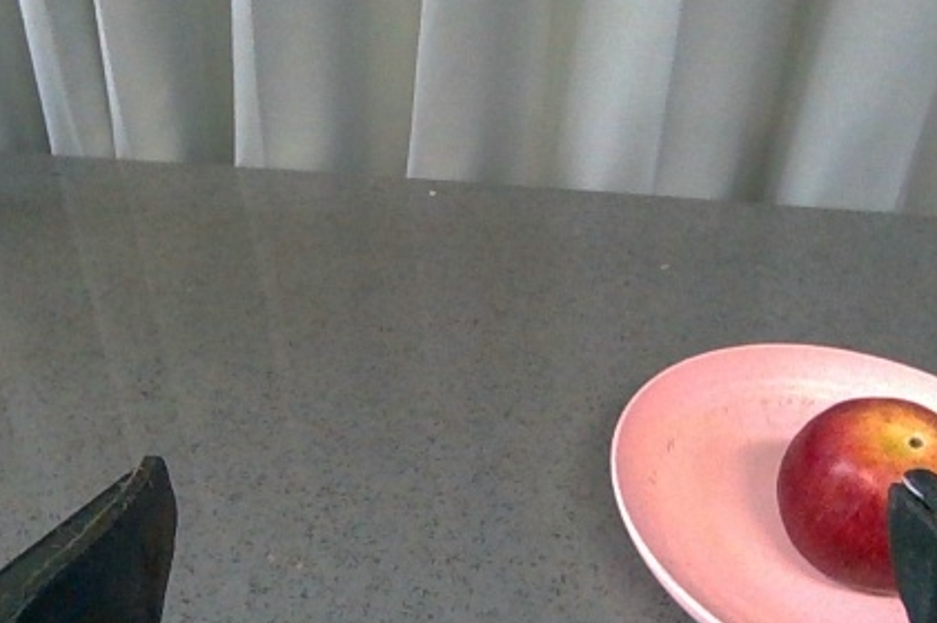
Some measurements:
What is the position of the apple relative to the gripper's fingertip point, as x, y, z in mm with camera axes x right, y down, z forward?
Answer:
[156, 42, 263]
